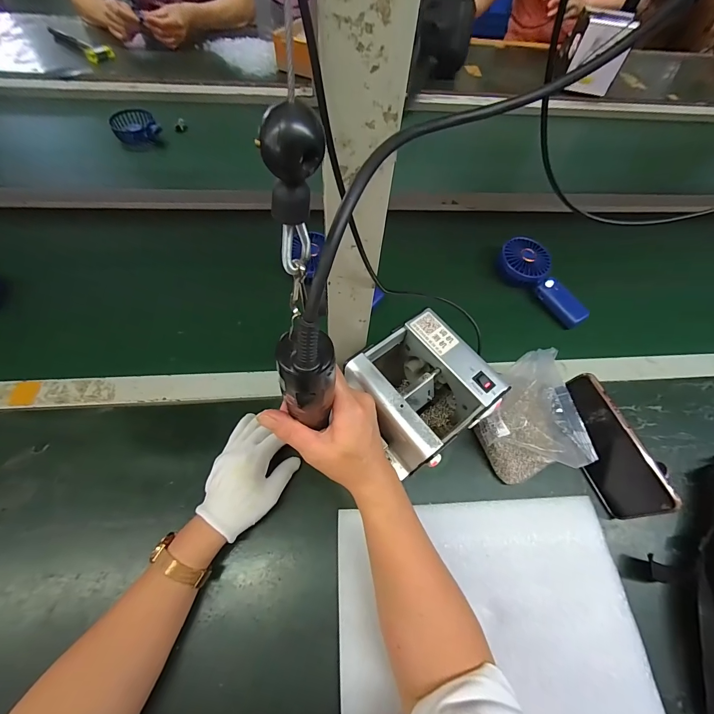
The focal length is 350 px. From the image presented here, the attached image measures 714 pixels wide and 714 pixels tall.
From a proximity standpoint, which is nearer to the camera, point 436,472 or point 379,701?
point 379,701

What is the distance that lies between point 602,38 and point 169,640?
1.387 meters

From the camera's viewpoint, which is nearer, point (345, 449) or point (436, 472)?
point (345, 449)

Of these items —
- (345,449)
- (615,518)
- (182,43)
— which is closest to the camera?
(345,449)

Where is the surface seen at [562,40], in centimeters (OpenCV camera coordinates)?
(57.0, -87.5, 96.9)

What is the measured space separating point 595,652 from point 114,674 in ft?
1.529

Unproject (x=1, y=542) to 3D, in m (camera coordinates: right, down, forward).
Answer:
(-0.392, 0.205, 0.386)

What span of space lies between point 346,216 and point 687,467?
0.603 m

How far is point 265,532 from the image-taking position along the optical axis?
41.4cm

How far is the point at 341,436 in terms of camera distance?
0.288 metres

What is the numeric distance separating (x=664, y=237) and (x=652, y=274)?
0.379 ft

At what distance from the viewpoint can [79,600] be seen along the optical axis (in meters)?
0.368

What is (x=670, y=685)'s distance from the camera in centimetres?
37.1

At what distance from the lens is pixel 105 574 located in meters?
0.381

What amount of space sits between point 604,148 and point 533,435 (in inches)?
42.88

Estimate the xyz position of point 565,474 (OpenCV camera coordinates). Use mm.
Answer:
(278, 158, 467)

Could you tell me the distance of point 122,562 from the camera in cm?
38.7

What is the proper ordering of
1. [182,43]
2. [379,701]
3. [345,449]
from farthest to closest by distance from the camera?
[182,43]
[379,701]
[345,449]

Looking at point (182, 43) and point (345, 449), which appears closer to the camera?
point (345, 449)

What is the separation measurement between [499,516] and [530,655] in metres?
0.133

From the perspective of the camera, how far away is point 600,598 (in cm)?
38.6

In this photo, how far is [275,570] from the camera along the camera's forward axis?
0.394 m

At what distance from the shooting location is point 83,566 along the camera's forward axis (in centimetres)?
38.0
